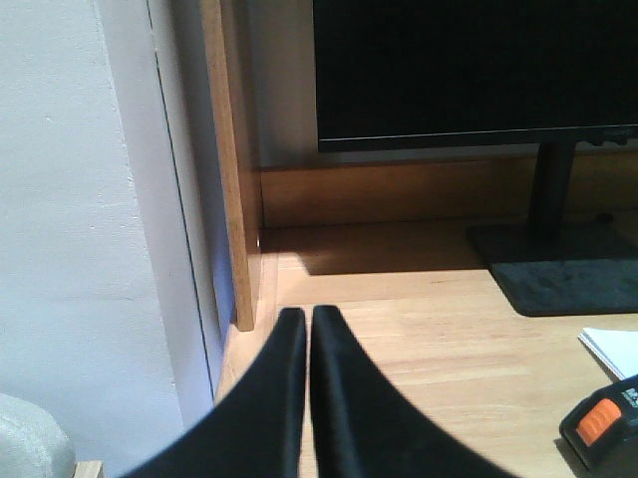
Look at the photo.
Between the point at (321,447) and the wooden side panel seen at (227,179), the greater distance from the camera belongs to the wooden side panel seen at (227,179).
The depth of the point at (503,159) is 62.9 centimeters.
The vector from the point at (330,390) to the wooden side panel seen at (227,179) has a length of 34.2 centimeters.
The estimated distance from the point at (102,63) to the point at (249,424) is 32.9 centimeters.
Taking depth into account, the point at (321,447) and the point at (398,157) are 58.5 centimeters apart.
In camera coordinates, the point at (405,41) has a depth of 42.0 centimeters.
